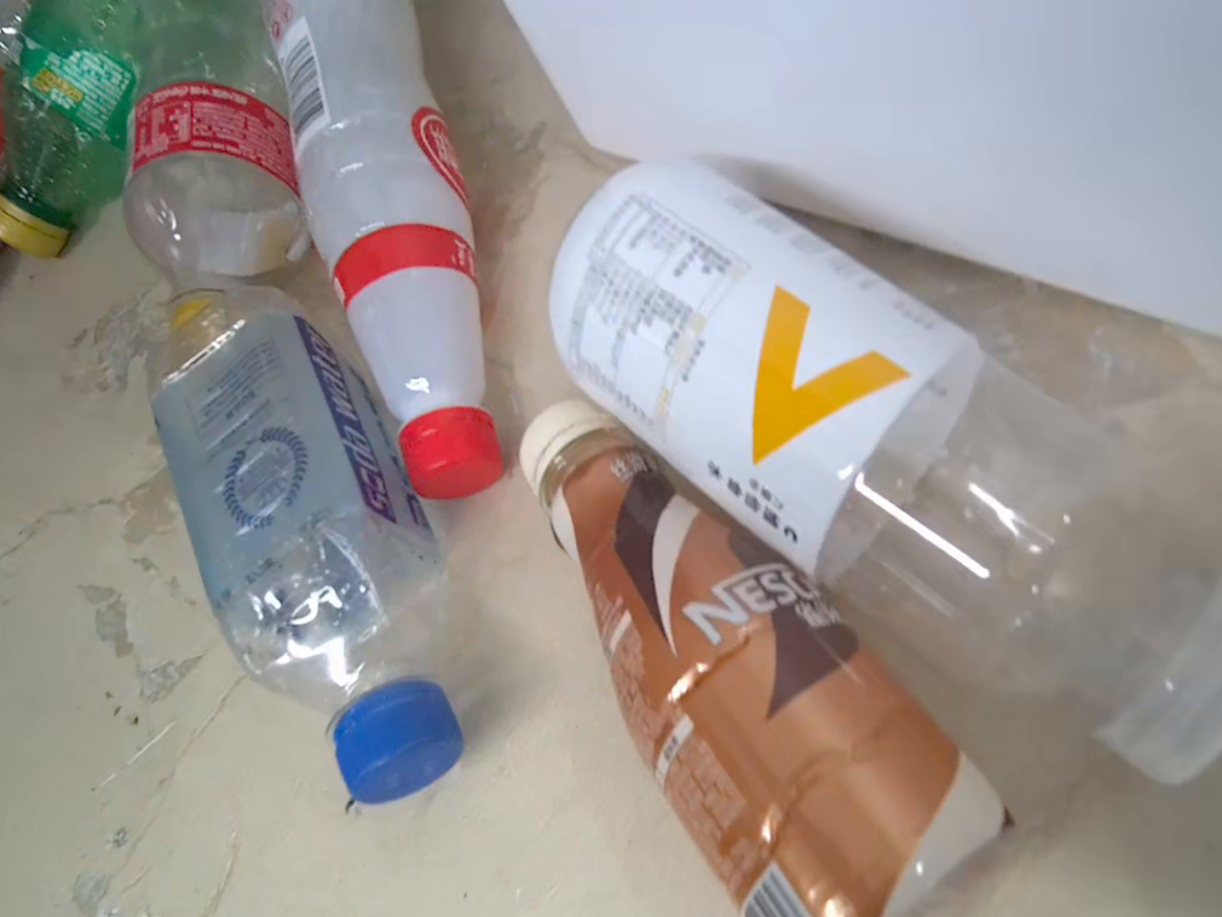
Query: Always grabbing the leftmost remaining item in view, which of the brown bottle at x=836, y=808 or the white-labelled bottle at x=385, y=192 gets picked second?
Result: the brown bottle
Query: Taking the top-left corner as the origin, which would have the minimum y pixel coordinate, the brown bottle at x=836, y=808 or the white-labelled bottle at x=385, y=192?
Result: the white-labelled bottle
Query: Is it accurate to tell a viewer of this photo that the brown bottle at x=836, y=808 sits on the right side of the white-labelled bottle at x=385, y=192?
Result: yes
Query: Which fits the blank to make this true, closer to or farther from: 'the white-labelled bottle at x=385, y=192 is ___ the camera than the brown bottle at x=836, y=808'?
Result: farther from
